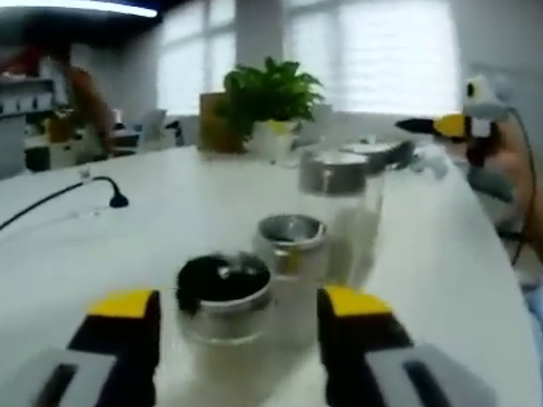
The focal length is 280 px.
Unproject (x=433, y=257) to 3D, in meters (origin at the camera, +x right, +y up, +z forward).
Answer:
(0.194, -0.068, 0.280)

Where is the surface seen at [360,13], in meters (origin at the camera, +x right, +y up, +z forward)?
(0.881, 1.693, 1.975)

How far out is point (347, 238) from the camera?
0.661 feet

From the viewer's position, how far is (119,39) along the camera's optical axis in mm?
4237

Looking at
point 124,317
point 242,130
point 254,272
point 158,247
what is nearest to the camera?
point 124,317

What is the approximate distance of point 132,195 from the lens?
502 mm

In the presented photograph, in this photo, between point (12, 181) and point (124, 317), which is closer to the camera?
point (124, 317)

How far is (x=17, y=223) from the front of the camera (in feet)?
1.026

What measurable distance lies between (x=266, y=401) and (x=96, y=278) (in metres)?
0.205

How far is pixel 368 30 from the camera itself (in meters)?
1.996

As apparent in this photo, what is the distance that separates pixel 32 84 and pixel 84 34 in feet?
4.622

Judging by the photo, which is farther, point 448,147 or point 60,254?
point 448,147

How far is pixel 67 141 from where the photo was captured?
2.079m

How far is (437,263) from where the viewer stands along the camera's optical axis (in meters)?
0.266

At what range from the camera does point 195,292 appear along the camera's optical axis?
0.331ft

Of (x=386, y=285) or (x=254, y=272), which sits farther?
(x=386, y=285)

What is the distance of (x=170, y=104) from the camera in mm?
3721

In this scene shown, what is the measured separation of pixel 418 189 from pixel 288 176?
1.056 feet

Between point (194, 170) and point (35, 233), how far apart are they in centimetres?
49.8

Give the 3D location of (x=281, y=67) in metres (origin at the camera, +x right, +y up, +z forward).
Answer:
(0.047, 0.486, 0.898)

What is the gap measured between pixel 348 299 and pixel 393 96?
2405 mm

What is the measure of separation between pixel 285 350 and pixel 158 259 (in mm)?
178

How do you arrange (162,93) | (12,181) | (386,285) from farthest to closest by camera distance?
(162,93), (12,181), (386,285)
